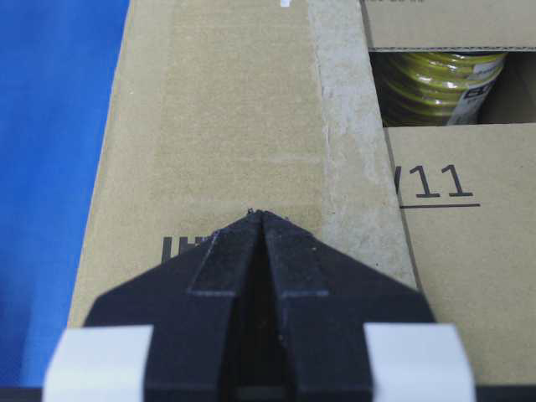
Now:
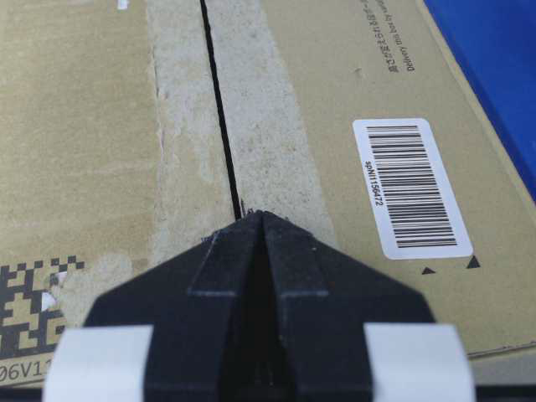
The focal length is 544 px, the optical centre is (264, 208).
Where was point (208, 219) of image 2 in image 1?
[375, 218]
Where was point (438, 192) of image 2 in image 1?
out of view
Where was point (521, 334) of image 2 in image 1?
out of view
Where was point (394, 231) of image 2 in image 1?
out of view
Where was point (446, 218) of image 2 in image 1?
out of view
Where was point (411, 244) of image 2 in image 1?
out of view
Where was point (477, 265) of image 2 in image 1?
out of view
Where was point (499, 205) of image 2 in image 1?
out of view
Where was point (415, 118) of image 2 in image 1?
out of view
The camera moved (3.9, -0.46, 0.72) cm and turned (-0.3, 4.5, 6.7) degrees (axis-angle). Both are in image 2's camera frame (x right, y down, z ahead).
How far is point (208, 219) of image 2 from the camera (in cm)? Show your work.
Same point in image 1: (375, 218)
Lens distortion: small
Without the rotation = (375, 218) rotated by (0.3, -4.5, -6.7) degrees = (331, 205)
Parallax in x = 331 - 208 = 123 px
Pixels from centre = 331 - 264 = 67 px
Depth = (focal length * move right - pixels from centre * move ahead) / parallax = (544 * 3.9 - 67 * 0.72) / 123 = (2121.6 - 48.24) / 123 = 2073.36 / 123 = 16.9 cm
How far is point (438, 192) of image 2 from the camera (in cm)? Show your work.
Same point in image 1: out of view, so can't triangulate
Depth ~ 18.0 cm
